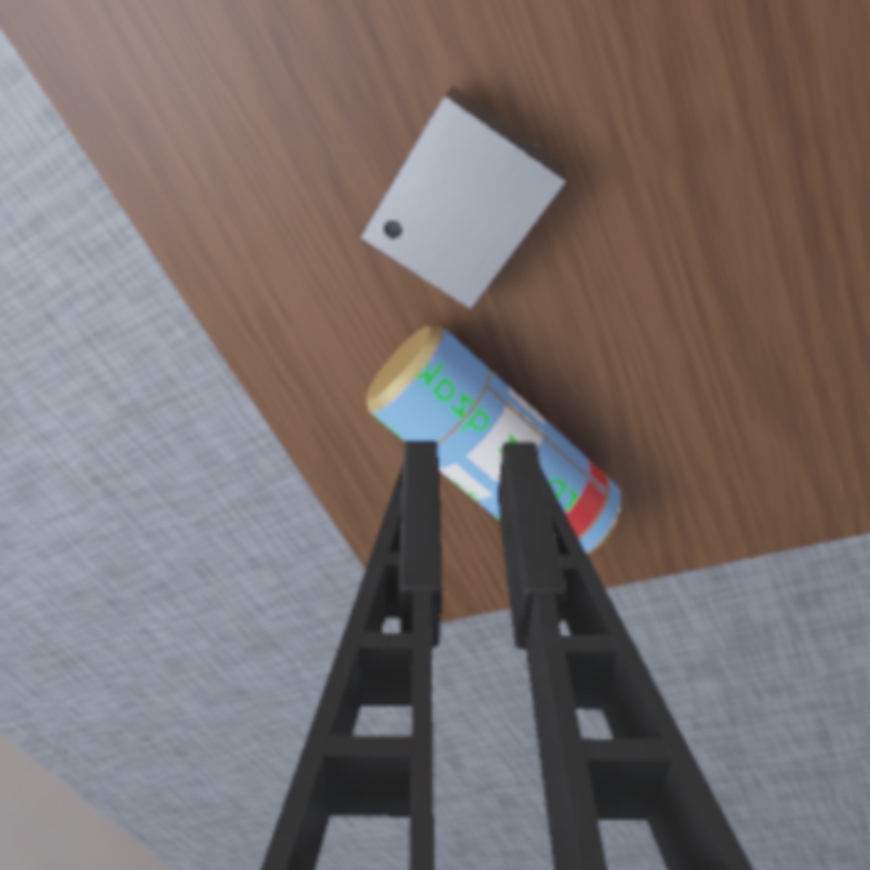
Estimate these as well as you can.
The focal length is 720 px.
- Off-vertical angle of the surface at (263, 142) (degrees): 90 degrees
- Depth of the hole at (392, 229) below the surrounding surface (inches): 0.4 inches
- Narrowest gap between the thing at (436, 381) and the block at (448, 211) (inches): 0.7 inches
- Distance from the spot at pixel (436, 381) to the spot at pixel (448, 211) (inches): 2.9 inches
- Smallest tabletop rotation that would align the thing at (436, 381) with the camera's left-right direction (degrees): 43 degrees
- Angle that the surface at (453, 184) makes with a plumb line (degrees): 90 degrees
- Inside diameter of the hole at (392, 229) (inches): 0.3 inches
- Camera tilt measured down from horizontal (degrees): 55 degrees
